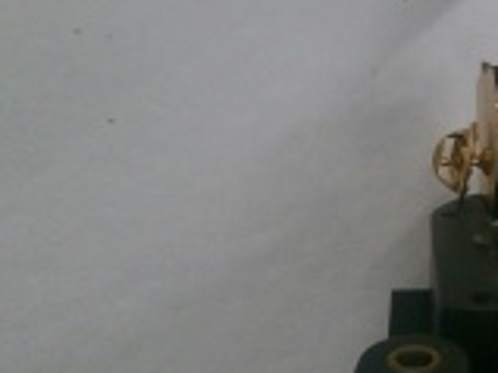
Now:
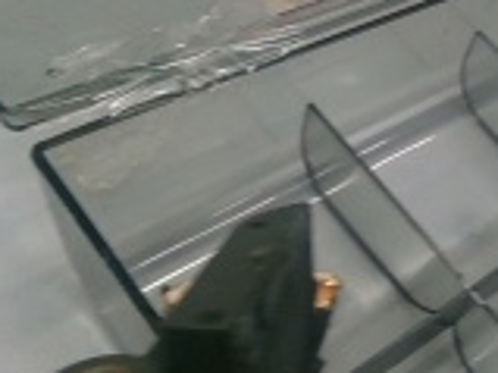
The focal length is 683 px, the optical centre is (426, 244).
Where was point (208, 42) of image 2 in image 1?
out of view
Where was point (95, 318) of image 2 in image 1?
out of view
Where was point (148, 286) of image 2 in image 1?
out of view
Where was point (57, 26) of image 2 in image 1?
out of view
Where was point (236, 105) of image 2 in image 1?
out of view
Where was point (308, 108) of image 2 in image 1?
out of view
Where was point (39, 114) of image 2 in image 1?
out of view
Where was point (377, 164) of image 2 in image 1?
out of view
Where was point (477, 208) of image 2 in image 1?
out of view
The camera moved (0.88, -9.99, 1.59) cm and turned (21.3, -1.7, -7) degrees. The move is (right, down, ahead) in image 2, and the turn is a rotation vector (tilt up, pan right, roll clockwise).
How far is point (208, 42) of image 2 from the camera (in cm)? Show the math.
Same point in image 1: out of view, so can't triangulate
Depth: about 14.3 cm
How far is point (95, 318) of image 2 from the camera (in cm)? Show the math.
Same point in image 1: out of view, so can't triangulate
Depth: about 15.0 cm
